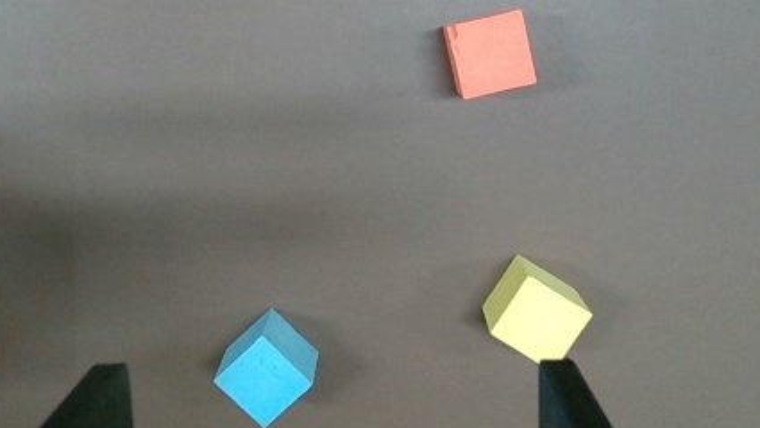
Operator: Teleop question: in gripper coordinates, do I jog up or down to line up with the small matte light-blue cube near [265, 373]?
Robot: Down.
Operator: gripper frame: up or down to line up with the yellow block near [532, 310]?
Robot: Down.
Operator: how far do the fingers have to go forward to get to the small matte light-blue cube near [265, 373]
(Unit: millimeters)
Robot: About 393 millimeters.
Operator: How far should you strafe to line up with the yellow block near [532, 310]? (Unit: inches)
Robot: Right 5.4 inches.
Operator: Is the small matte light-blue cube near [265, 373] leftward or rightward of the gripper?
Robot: Left.
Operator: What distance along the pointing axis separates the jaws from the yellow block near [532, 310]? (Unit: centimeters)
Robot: About 38.7 centimeters.
